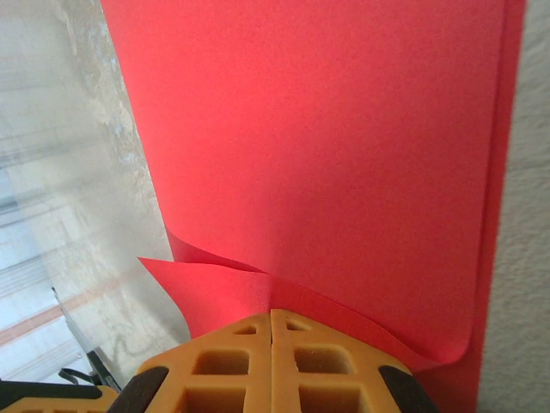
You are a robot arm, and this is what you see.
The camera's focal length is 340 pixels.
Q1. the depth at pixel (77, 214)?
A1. 23.4 centimeters

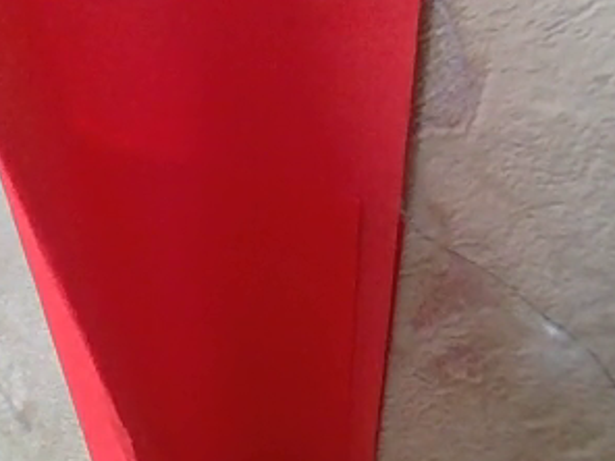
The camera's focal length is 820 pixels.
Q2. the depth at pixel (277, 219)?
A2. 8.3 centimeters

